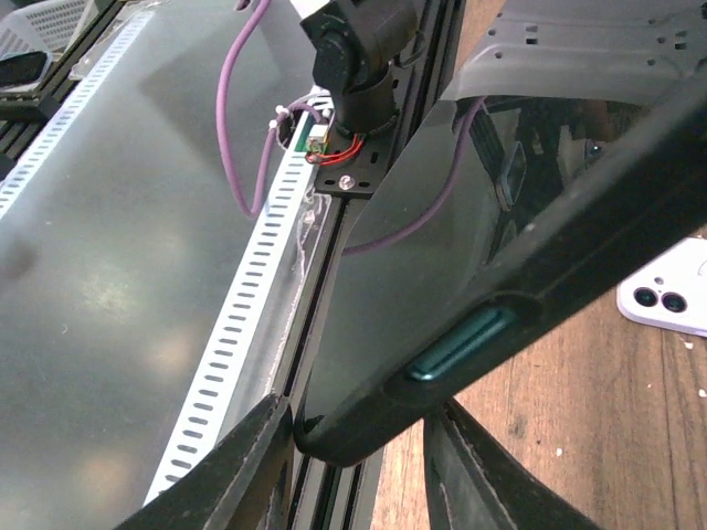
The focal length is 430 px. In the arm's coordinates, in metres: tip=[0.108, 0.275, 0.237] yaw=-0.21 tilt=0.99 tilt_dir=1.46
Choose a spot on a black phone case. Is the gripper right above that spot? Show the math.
Black phone case: pixel (639, 199)
Going straight down, the gripper lands at: (358, 420)
Offset right in the picture ≈ 0.035 m
Offset up in the picture ≈ 0.004 m
Picture right, in the arm's axes = (cos(yaw), sin(yaw)) = (cos(-0.21), sin(-0.21)) = (0.978, -0.208)
Picture up, in the arm's axes = (-sin(yaw), cos(yaw)) = (0.208, 0.978)
Move = offset right × picture right + offset up × picture up = 0.035 × (0.978, -0.208) + 0.004 × (0.208, 0.978) = (0.035, -0.003) m
Goal = tip + move = (0.108, 0.275) + (0.035, -0.003) = (0.143, 0.272) m
Distance to move = √(0.035² + (-0.003)²) = 0.035 m
Lined up (within 0.02 m)? 0.035 ≥ 0.02, so no
